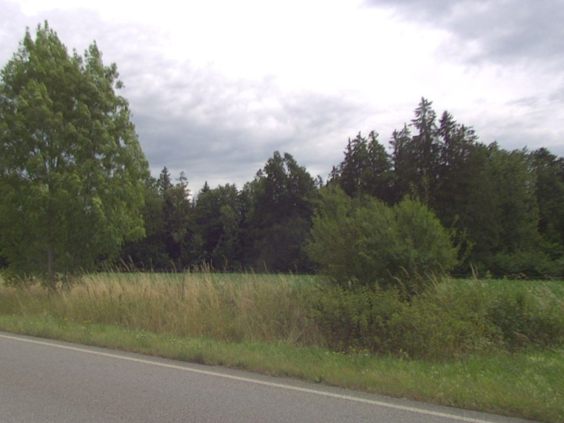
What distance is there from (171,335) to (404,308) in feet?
16.0

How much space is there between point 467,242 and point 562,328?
2.04m

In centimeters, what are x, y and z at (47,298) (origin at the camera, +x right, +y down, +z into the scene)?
(-805, 288, 1744)

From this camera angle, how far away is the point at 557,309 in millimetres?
10002

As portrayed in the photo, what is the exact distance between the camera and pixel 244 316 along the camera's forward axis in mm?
10957

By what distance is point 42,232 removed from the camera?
662 inches

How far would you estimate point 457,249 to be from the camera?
10717mm

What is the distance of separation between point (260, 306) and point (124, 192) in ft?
26.3

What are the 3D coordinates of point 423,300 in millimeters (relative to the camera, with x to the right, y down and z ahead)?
(2470, 1555, 10023)

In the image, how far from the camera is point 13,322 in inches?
489

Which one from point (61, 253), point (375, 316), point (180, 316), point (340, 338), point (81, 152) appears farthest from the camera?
point (61, 253)

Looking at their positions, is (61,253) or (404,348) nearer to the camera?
(404,348)

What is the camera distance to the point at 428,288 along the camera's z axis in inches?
408

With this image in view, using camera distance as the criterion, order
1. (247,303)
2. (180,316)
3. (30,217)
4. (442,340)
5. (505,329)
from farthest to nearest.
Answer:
(30,217)
(247,303)
(180,316)
(505,329)
(442,340)

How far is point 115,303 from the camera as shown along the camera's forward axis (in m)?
12.8

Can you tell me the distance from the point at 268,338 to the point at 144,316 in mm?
3630

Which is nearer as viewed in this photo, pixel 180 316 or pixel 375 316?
pixel 375 316

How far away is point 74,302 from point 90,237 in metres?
2.89

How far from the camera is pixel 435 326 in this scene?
8.65 meters

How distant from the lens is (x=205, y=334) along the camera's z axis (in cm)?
1086

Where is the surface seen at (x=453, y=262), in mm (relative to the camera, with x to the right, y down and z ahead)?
(3185, 965, 10791)

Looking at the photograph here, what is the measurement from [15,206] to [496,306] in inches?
555

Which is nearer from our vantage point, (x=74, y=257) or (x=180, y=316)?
(x=180, y=316)
